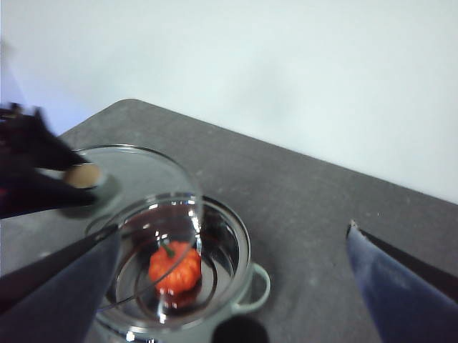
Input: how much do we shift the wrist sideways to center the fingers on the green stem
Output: Estimate: 9.5 centimeters left.
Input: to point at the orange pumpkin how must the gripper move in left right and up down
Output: It needs 7.5 centimeters left and 24.9 centimeters down.
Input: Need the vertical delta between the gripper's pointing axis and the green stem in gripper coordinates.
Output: Approximately 21.8 centimeters down.
